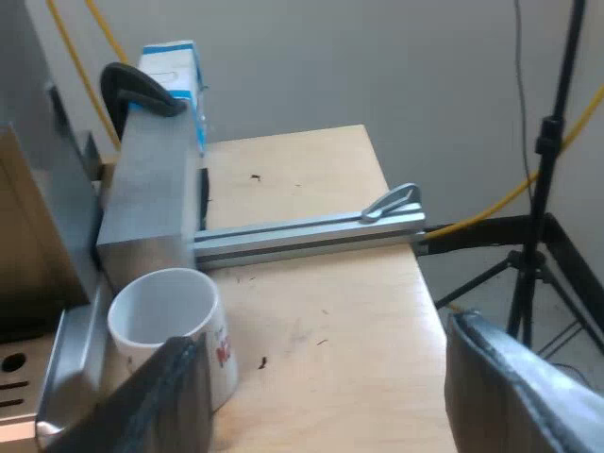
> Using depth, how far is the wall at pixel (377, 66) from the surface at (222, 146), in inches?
25.3
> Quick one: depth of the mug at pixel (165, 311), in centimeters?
48.0
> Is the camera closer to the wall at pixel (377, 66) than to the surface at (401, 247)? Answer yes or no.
No.
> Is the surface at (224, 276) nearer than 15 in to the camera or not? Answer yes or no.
No.
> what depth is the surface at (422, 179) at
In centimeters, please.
152.1
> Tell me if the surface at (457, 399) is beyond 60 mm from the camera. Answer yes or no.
Yes.
